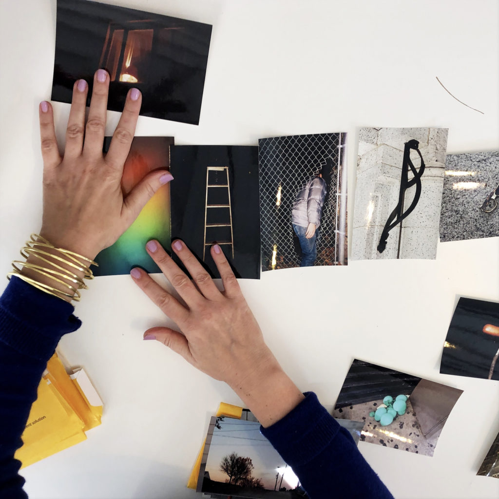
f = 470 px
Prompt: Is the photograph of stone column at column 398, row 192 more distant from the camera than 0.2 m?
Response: yep

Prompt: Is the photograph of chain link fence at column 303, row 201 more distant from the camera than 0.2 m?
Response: yep

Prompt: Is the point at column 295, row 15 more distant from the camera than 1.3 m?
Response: nope

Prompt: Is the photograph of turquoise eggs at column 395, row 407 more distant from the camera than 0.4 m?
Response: yep

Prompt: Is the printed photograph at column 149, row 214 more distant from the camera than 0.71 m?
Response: nope

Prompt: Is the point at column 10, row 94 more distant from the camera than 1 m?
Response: nope

